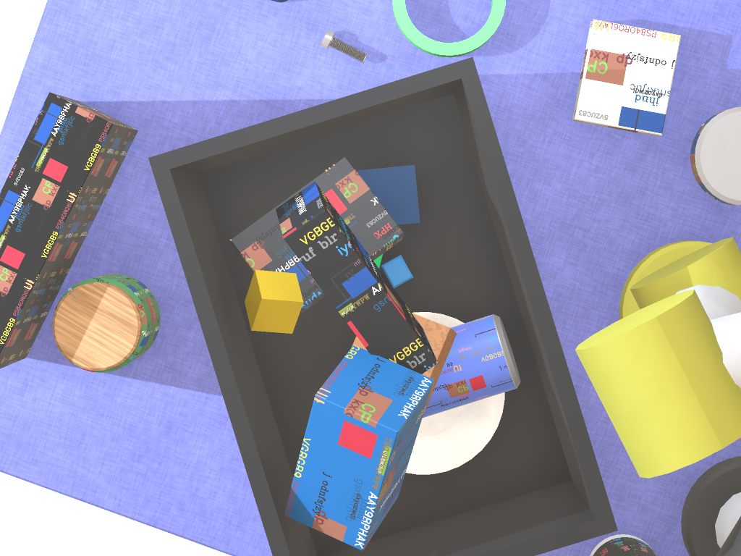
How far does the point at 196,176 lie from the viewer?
67.67 inches

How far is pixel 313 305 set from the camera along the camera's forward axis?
1.75m

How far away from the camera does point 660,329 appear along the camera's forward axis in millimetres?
1360

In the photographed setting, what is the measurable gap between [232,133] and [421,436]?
36.5cm

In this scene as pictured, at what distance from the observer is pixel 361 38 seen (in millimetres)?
1740

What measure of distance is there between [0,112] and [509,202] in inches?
45.30

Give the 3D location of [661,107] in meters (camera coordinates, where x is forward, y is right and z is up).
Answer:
(1.711, 0.250, 0.146)

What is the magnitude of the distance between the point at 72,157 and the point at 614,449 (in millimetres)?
538

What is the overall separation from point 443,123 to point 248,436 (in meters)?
0.36

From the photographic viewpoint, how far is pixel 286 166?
174.2cm

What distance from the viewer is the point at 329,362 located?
5.735 ft

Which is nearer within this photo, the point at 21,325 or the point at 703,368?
the point at 703,368

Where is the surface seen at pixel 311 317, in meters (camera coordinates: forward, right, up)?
(1.747, -0.052, -0.035)

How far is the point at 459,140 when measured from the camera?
173.9 cm

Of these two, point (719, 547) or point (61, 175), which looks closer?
point (61, 175)

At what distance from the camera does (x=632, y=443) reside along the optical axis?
1.39 m

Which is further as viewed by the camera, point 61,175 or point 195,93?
point 195,93
